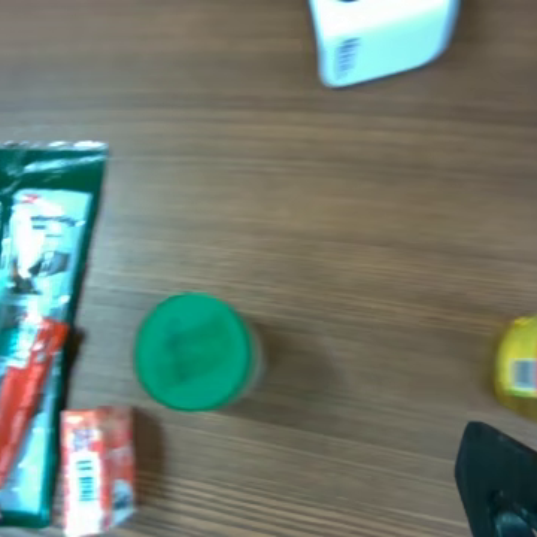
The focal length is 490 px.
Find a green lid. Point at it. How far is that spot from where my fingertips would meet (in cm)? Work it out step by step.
Where the fingertips would meet: at (222, 445), depth ≈ 9.5 cm
Green lid: at (193, 340), depth ≈ 26.4 cm
Forward = object depth − fingertip depth = 26.4 − 9.5 = 16.9 cm
Right of the fingertips ≈ -1.6 cm
Down from the fingertips ≈ 0.5 cm
Total distance = √(forward² + right² + down²) = √(16.9² + (-1.6)² + 0.5²) = 17.0 cm
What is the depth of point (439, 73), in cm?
36.0
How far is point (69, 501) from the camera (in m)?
0.29
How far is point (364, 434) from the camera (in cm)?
31.7
